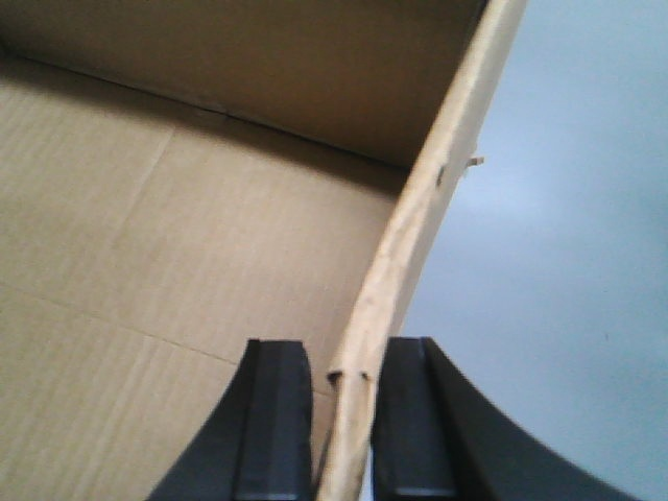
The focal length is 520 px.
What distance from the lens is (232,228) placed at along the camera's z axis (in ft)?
1.015

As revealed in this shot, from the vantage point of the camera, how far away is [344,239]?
306mm

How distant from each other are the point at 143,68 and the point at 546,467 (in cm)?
32.5

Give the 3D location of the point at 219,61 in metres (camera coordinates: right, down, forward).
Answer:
(-0.064, -0.098, 0.294)

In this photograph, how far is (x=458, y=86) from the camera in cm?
12.6

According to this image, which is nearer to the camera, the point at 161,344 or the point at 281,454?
the point at 281,454

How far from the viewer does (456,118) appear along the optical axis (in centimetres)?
12.2

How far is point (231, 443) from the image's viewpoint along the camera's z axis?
0.077 meters

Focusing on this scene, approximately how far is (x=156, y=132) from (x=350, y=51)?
15.1cm

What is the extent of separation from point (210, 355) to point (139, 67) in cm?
18.4

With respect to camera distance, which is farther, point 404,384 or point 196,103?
point 196,103

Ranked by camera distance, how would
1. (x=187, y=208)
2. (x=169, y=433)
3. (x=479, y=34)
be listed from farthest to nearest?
1. (x=187, y=208)
2. (x=169, y=433)
3. (x=479, y=34)

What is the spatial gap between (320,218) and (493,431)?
241mm

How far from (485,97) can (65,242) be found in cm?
25.1

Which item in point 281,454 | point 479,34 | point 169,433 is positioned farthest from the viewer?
point 169,433

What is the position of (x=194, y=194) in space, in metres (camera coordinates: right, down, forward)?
(-0.086, -0.024, 0.320)

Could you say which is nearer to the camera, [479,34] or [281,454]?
[281,454]

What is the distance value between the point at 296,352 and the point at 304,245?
203mm

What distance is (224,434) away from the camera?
0.261 feet

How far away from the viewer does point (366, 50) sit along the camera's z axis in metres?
0.248

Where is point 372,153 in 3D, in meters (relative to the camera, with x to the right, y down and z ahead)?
(0.024, -0.050, 0.323)

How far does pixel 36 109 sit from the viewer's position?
0.346 m

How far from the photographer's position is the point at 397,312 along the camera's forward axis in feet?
0.387
